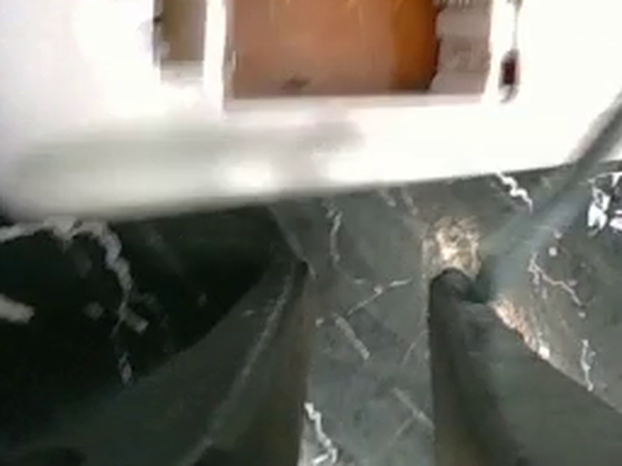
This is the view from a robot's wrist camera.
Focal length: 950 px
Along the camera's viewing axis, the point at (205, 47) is one hundred fourteen millimetres out.
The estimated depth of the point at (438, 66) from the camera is one hundred forty-one millimetres.
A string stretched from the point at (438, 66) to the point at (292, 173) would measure thirty millimetres.
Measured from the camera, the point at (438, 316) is one hundred thirty-five millimetres away.
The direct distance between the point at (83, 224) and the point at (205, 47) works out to thirty-three millimetres.
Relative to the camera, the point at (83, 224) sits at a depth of one hundred thirty-two millimetres.
